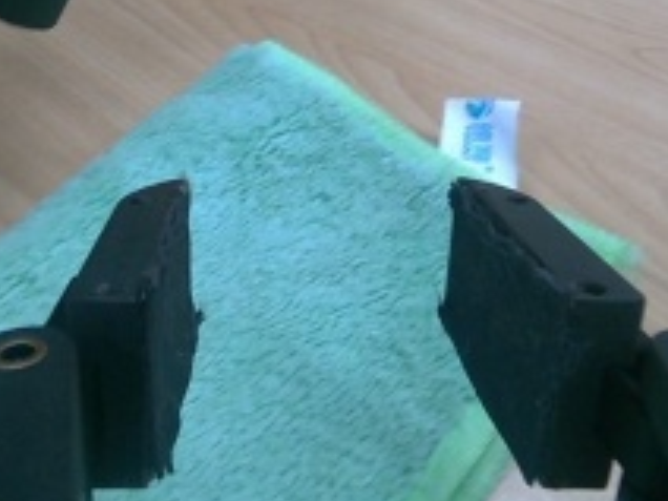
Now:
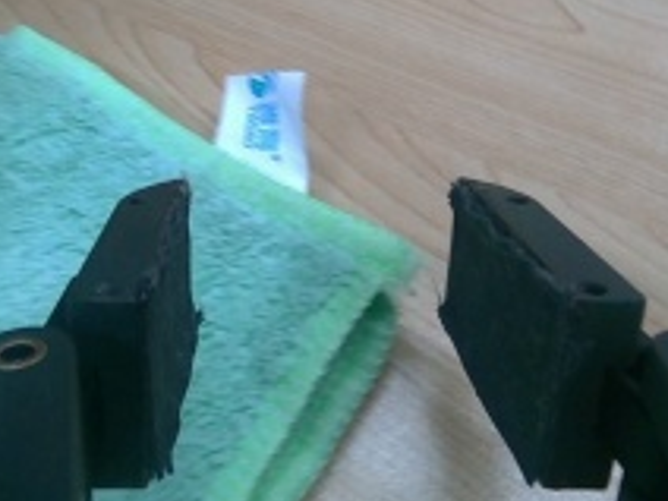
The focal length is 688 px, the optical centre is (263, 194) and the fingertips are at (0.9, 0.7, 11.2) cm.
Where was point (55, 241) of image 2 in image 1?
[308, 216]
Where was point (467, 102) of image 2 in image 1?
[642, 141]
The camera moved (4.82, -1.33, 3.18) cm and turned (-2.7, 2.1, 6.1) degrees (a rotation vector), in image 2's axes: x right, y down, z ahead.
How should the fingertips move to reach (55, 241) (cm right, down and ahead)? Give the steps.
Match in image 1: (308, 216)
Lens distortion: small
Corrected for the turn = (308, 216) rotated by (2.7, -2.1, -6.1) degrees = (283, 180)
Disparity in x = 283 − 55 = 228 px
Pixels from centre = 283 − 263 = 20 px
Depth = (focal length × move right − pixels from centre × move ahead) ÷ disparity = (688 × 4.82 − 20 × 3.18) ÷ 228 = (3316.16 − 63.6) ÷ 228 = 3252.56 ÷ 228 = 14.3 cm
Right of the camera = (x − centre x) × depth ÷ focal length = (55 − 263) × 14.3 ÷ 688 = -4.3 cm
Down from the camera = (y − centre y) × depth ÷ focal length = (241 − 194) × 14.3 ÷ 688 = 1.0 cm
Offset = (right, down, depth) − fingertips = (-4.3, 1.0, 14.3) − (0.9, 0.7, 11.2) = (-5.2, 0.3, 3.1) cm
If I closed now, would that point be between the fingertips? no
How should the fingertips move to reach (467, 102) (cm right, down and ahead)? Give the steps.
Match in image 1: (642, 141)
Lens distortion: small
Corrected for the turn = (642, 141) rotated by (2.7, -2.1, -6.1) degrees = (603, 71)
Disparity in x = 603 − 467 = 136 px
Pixels from centre = 603 − 263 = 340 px
Depth = (focal length × move right − pixels from centre × move ahead) ÷ disparity = (688 × 4.82 − 340 × 3.18) ÷ 136 = (3316.16 − 1081.2) ÷ 136 = 2234.96 ÷ 136 = 16.4 cm
Right of the camera = (x − centre x) × depth ÷ focal length = (467 − 263) × 16.4 ÷ 688 = 4.9 cm
Down from the camera = (y − centre y) × depth ÷ focal length = (102 − 194) × 16.4 ÷ 688 = -2.2 cm
Offset = (right, down, depth) − fingertips = (4.9, -2.2, 16.4) − (0.9, 0.7, 11.2) = (4.0, -2.9, 5.2) cm
If I closed now, would that point be between the fingertips? no
